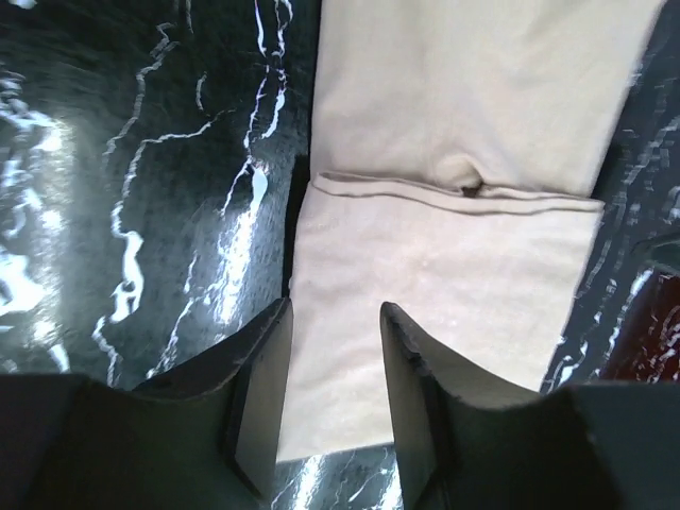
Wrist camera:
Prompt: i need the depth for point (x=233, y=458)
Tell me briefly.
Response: The depth is 7.0cm.

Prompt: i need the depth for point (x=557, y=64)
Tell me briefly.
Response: The depth is 26.7cm.

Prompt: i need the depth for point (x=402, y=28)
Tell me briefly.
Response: The depth is 22.3cm.

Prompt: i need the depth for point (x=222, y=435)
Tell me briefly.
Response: The depth is 6.4cm.

